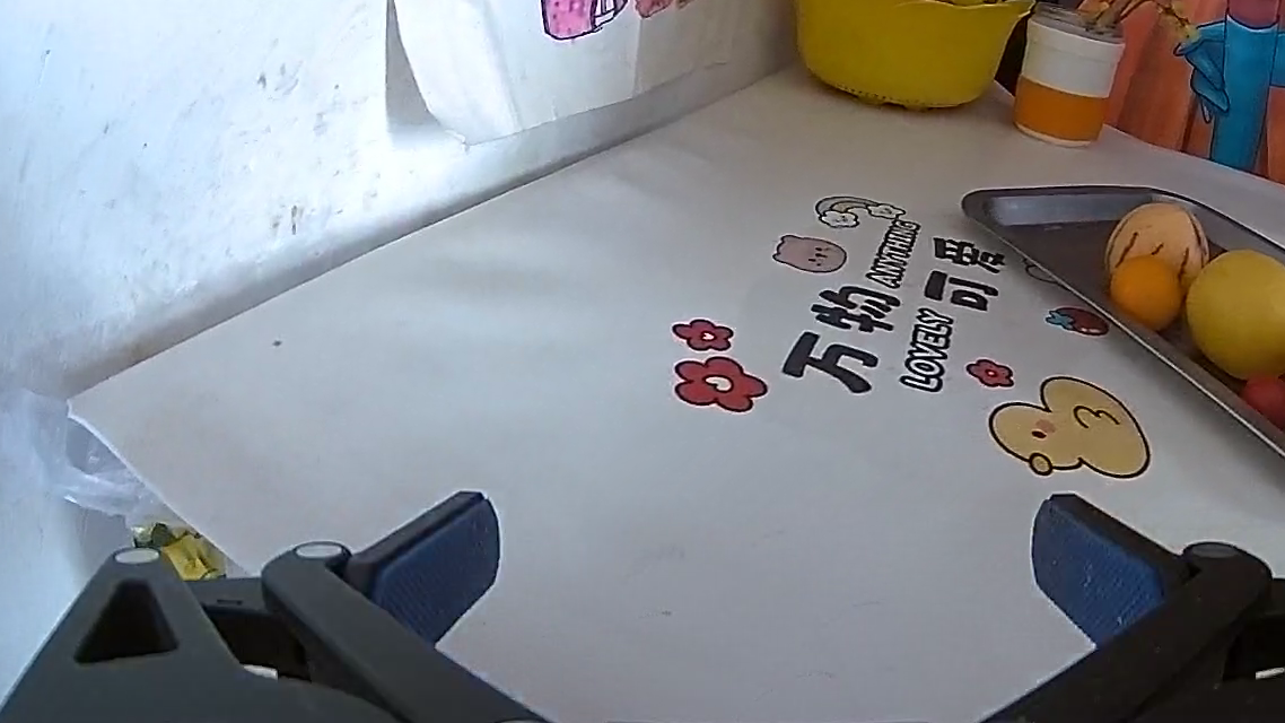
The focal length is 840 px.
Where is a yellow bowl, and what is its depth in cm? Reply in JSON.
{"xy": [868, 32], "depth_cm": 60.6}
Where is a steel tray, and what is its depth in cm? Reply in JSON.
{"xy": [1063, 231], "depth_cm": 46.0}
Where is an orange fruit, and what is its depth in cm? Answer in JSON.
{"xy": [1144, 286], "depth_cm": 34.2}
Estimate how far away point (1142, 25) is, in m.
0.91
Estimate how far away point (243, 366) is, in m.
0.19
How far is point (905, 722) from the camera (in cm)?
16.3
